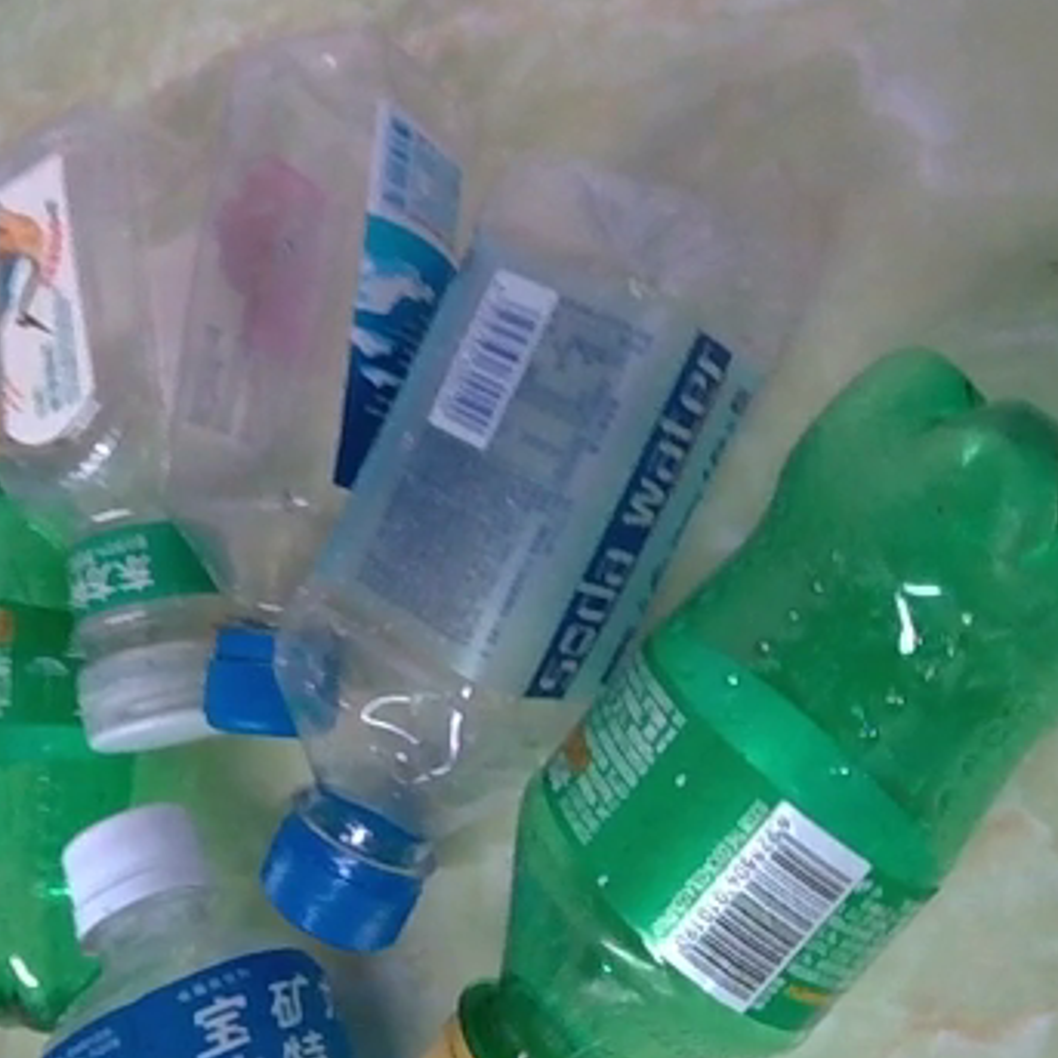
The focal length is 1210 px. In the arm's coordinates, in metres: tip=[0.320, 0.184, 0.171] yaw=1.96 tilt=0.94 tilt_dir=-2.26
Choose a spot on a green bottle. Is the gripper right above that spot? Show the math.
Green bottle: pixel (840, 701)
Where the gripper would land: (901, 839)
Gap right in the picture ≈ -0.004 m
Gap up in the picture ≈ 0.019 m
Picture right, in the arm's axes = (cos(yaw), sin(yaw)) = (cos(1.96), sin(1.96)) = (-0.379, 0.925)
Picture up, in the arm's axes = (-sin(yaw), cos(yaw)) = (-0.925, -0.379)
Move = gap right × picture right + gap up × picture up = -0.004 × (-0.379, 0.925) + 0.019 × (-0.925, -0.379) = (-0.016, -0.011) m
Target = tip + move = (0.320, 0.184) + (-0.016, -0.011) = (0.304, 0.173) m
Length of the move = √((-0.016)² + (-0.011)²) = 0.019 m
Lined up (within 0.02 m)? 0.019 < 0.02, so yes
